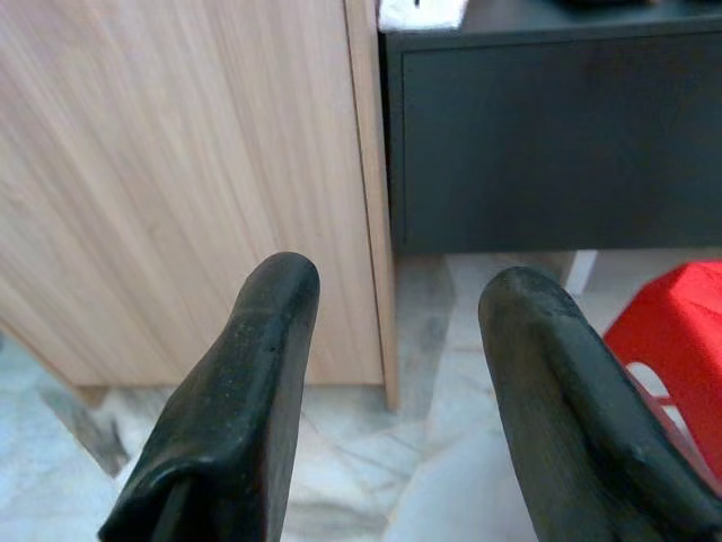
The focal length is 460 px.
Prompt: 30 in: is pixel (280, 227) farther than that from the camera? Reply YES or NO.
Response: NO

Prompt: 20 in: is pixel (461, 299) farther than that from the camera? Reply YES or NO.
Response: YES

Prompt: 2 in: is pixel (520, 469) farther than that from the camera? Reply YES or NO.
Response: YES

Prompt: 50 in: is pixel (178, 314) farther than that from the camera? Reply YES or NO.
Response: NO

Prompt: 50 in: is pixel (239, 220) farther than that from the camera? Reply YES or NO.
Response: NO

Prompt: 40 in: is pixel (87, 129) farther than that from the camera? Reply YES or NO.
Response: NO

